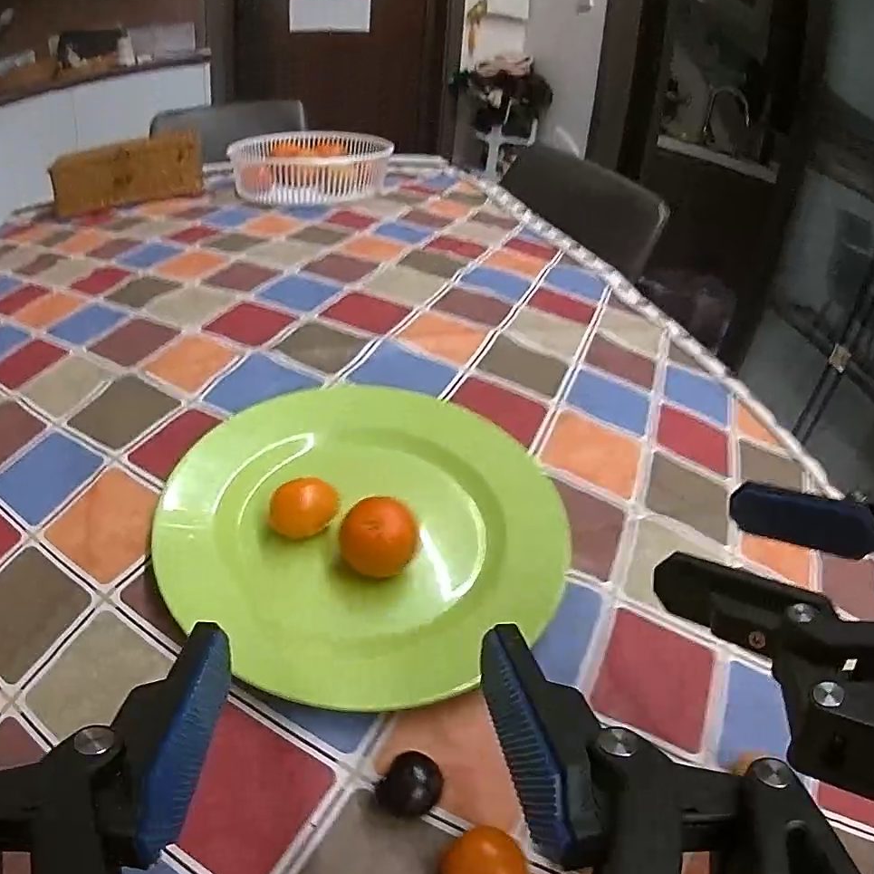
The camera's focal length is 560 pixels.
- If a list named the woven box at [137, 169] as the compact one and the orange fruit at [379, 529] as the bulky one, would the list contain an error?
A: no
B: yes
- B
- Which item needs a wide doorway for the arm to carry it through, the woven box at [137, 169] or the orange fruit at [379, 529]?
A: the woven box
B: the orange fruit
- A
